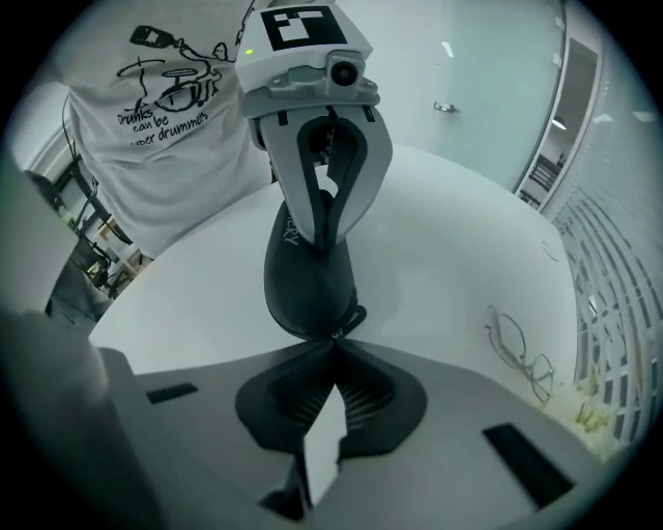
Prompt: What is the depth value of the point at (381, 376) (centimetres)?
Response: 6.7

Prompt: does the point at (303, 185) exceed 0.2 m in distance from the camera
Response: Nope

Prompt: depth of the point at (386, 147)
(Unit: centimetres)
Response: 9.9

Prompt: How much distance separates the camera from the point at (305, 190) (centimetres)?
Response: 9.3

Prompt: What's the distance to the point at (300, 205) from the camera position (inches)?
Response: 3.7

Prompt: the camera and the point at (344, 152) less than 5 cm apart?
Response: Nope

